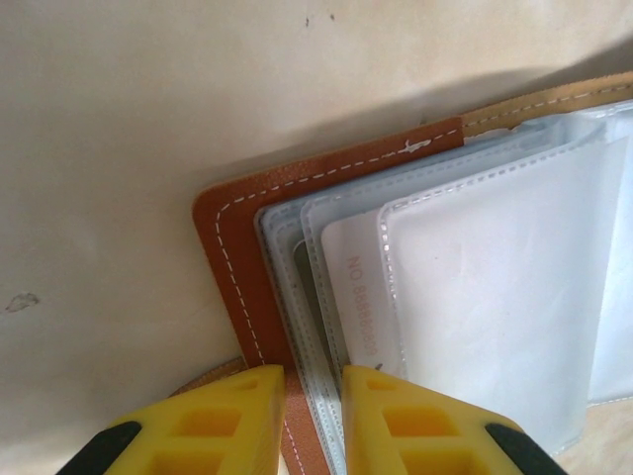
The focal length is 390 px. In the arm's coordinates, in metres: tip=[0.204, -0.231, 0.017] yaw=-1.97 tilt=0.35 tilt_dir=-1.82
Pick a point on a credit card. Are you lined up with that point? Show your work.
Credit card: pixel (356, 308)
Where the gripper would land: (313, 382)
Error right in the picture ~ 0.008 m
Error up in the picture ~ 0.023 m
Picture right, in the arm's axes = (cos(yaw), sin(yaw)) = (cos(-1.97), sin(-1.97)) = (-0.389, -0.921)
Picture up, in the arm's axes = (-sin(yaw), cos(yaw)) = (0.921, -0.389)
Move = error right * picture right + error up * picture up = 0.008 * (-0.389, -0.921) + 0.023 * (0.921, -0.389) = (0.018, -0.016) m
Goal = tip + move = (0.204, -0.231) + (0.018, -0.016) = (0.222, -0.247) m
Length of the move = sqrt(0.018**2 + (-0.016)**2) = 0.024 m
Lined up (within 0.02 m)? 0.024 >= 0.02, so no
